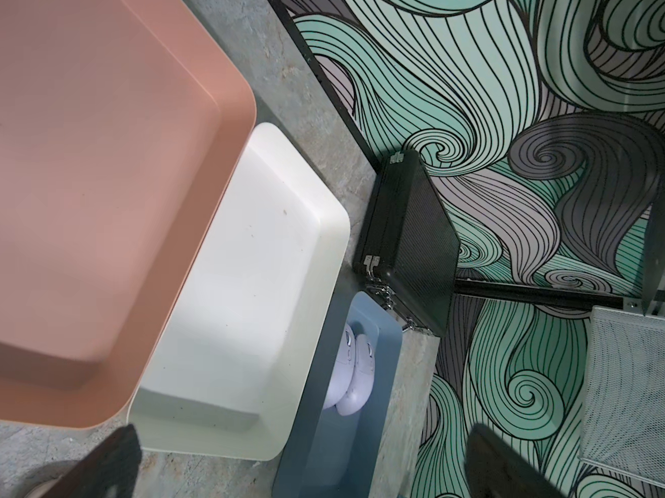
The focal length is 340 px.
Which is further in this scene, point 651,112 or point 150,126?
point 651,112

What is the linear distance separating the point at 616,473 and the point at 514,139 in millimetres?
631

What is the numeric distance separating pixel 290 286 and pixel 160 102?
225mm

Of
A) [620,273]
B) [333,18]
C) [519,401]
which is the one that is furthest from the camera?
[519,401]

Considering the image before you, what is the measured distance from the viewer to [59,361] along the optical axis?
214 mm

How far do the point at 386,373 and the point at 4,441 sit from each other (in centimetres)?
48.1

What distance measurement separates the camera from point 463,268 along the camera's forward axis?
0.903 m

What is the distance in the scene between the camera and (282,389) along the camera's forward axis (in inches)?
14.76

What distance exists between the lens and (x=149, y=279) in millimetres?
254

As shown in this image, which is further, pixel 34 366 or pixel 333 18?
pixel 333 18

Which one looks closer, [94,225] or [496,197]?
[94,225]

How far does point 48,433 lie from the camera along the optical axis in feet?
0.699

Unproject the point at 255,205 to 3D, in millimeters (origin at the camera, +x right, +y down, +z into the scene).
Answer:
(-83, -42, 350)

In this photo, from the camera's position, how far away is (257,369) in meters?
0.366

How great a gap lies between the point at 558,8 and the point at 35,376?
1.726 ft

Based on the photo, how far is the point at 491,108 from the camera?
0.468 meters

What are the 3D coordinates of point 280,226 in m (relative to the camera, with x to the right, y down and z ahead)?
(-0.061, -0.024, 0.382)

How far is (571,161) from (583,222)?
0.159m

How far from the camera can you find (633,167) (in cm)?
49.3

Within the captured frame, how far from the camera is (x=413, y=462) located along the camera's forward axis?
0.769m

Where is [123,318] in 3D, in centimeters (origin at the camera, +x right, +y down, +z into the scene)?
(-16.0, 5.0, 24.5)

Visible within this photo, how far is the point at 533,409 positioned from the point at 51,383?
881 millimetres

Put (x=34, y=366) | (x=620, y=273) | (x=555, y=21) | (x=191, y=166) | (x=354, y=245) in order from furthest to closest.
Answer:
(x=620, y=273), (x=354, y=245), (x=555, y=21), (x=191, y=166), (x=34, y=366)
